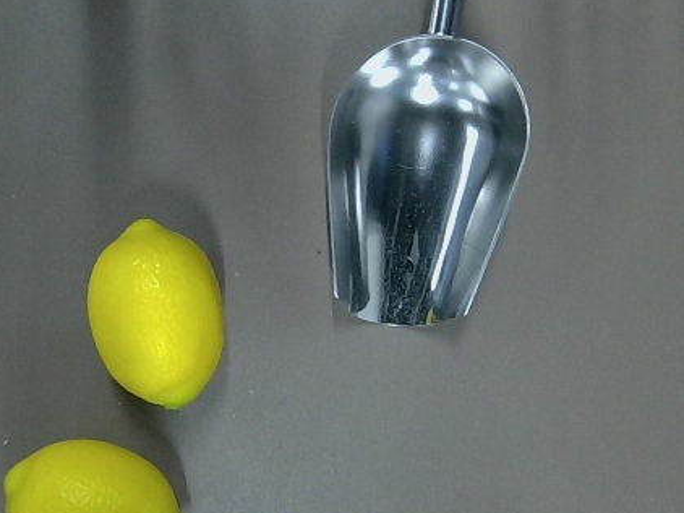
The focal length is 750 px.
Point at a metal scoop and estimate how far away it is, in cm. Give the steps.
Location: (430, 122)
Opposite edges: (337, 99), (524, 99)
Size in the image = 524 − 337 = 187 px
Real size ≈ 8.9 cm
Distance = focal length × real size ÷ size in the image = 750 × 8.9 ÷ 187 = 35.7 cm
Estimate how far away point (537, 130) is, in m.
0.403
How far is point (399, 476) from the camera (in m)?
0.408
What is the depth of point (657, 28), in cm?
40.2
